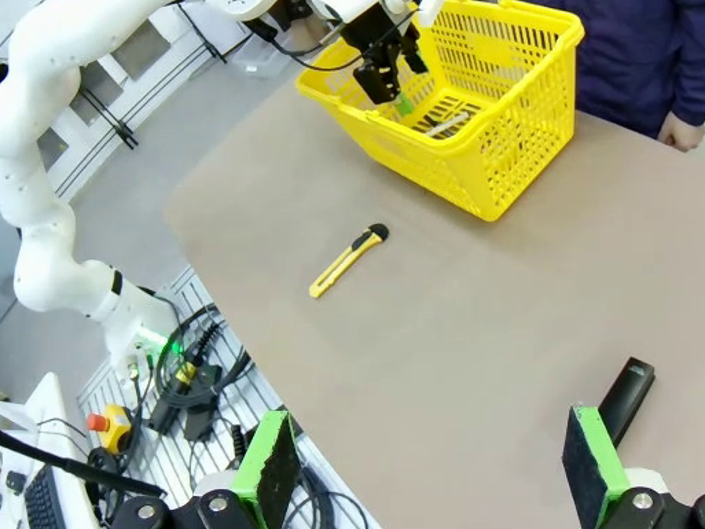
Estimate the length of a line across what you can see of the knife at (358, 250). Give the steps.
Actual size: about 14.5 cm
Edge pixels: (309, 294), (385, 226)
Size in the image = sqrt((385 - 309)^2 + (294 - 226)^2) = 102 px
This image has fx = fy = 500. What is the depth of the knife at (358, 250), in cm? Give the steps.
Depth = focal length * actual size / size in the image = 500 * 14.5 / 102 = 71.1 cm
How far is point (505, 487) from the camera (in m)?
0.471
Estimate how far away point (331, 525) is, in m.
0.654
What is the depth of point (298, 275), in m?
0.741
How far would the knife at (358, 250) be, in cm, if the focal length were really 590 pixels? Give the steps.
Depth = focal length * actual size / size in the image = 590 * 14.5 / 102 = 83.9 cm
